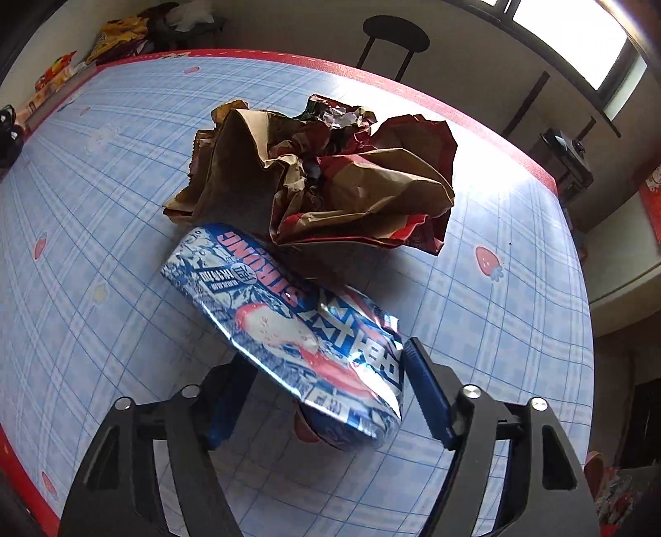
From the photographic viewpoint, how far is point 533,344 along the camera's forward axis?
0.150 meters

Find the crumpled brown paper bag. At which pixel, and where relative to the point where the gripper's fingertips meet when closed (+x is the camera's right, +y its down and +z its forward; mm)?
[322,182], offset (-4, -85, -2)

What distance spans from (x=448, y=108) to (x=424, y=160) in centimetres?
23.5

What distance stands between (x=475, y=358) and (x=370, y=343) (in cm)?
9.4

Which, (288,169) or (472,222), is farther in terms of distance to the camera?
(472,222)

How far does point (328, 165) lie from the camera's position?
0.125 m

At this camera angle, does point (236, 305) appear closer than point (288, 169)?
Yes

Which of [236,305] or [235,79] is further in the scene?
[235,79]

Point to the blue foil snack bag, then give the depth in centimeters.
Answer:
(289, 331), 8.4 centimeters

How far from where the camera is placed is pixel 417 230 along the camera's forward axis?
13.3cm

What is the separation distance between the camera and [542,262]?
7.21 inches

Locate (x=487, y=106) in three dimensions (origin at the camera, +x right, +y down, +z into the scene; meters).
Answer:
(0.719, -0.763, 0.795)

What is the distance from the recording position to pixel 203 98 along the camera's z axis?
0.219m

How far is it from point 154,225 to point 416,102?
0.323 meters

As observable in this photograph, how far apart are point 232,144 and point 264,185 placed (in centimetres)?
3.0

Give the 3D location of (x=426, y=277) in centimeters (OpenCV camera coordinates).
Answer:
(6.5, 0.2, 16.2)

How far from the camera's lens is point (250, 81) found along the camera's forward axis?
0.239m

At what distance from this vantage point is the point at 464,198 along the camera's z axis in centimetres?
19.7

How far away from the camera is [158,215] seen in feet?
0.511
